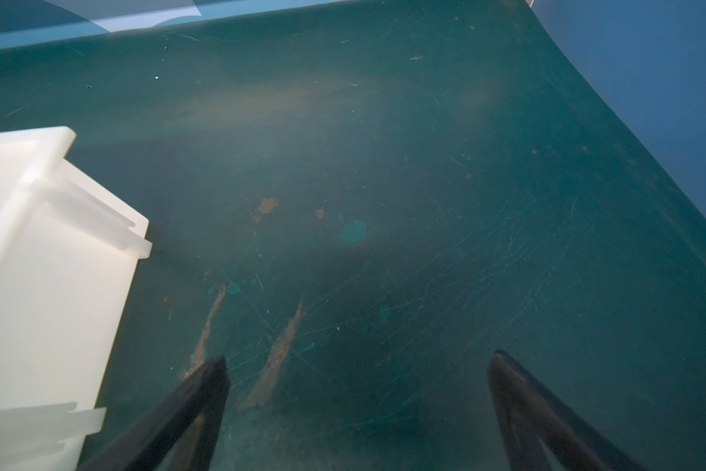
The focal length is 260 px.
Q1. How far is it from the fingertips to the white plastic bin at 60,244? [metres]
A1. The white plastic bin is 0.148 metres away.

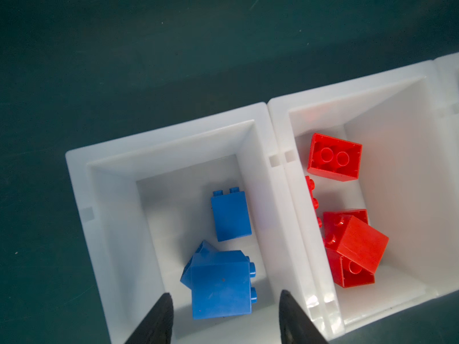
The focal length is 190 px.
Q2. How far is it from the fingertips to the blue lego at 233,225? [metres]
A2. The blue lego at 233,225 is 0.083 metres away.

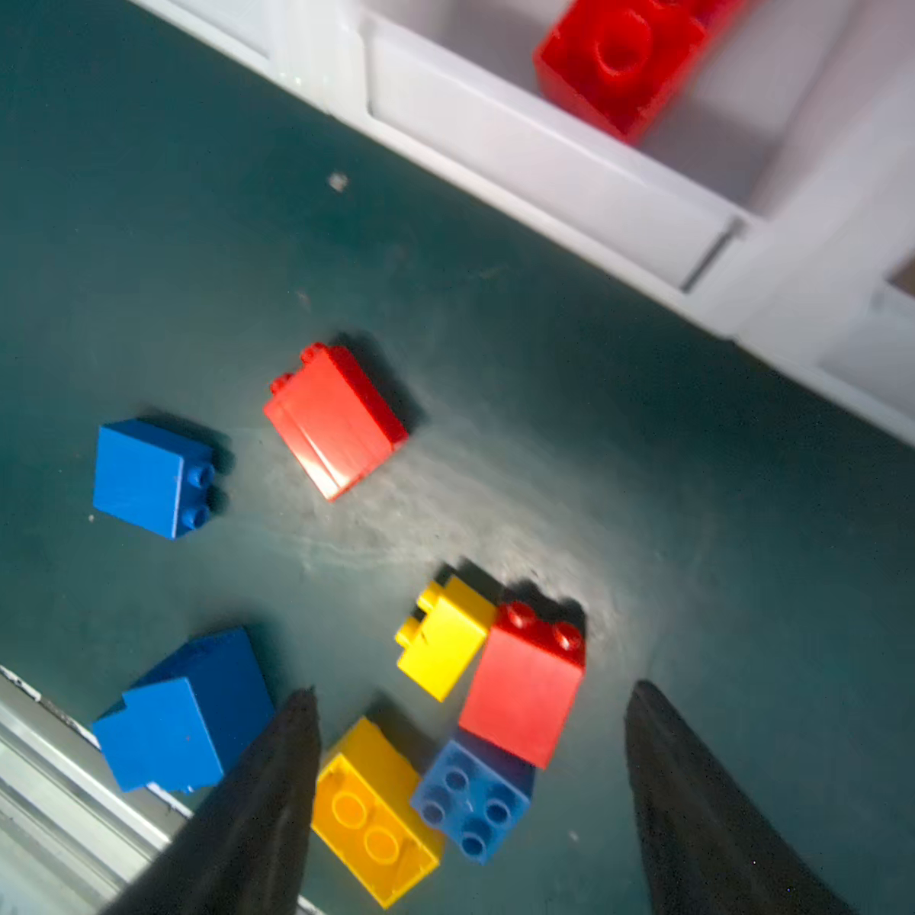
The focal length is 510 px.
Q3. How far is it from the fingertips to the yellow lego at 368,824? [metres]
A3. The yellow lego at 368,824 is 0.126 metres away.

